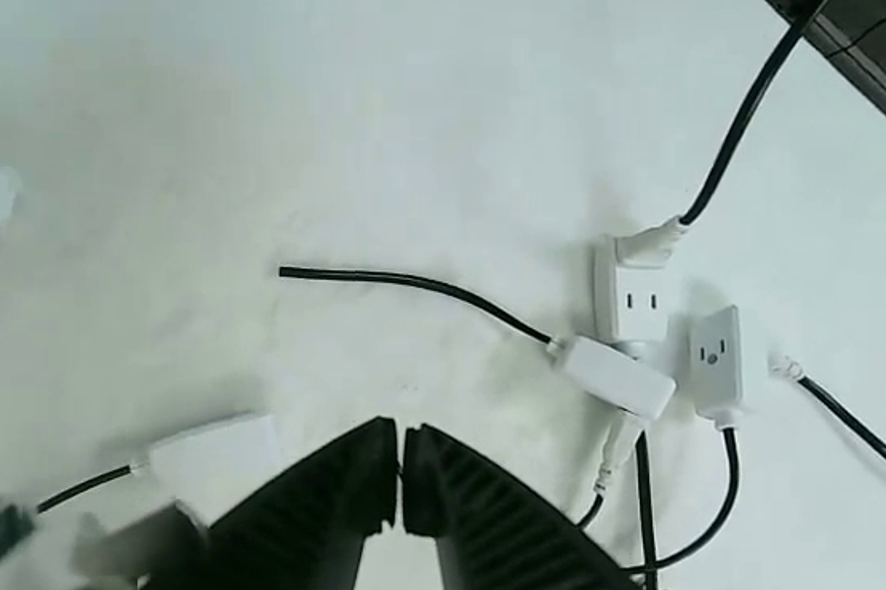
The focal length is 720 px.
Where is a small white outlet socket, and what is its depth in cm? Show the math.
Location: (632, 314)
Edges: (596, 290), (665, 288)
Apparent span = √((665 - 596)² + (290 - 288)²) = 69 px
Real span ≈ 3.2 cm
Depth = focal length × real span / apparent span = 720 × 3.2 / 69 = 33.4 cm
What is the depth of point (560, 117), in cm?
37.1
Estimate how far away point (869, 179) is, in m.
0.394
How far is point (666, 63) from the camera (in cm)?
38.5
